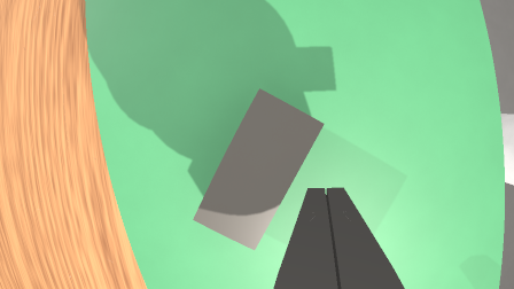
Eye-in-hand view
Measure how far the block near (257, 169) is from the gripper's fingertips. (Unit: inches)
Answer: Something like 2 in.
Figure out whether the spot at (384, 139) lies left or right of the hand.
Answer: Easy: right.
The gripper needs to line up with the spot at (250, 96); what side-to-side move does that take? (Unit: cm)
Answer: It comes to 4 cm to the left.
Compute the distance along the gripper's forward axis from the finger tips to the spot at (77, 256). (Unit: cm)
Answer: Still 3 cm.
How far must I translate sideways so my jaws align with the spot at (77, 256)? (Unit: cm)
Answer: About 18 cm to the left.
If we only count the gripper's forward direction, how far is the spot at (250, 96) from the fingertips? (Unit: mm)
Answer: 82 mm more.
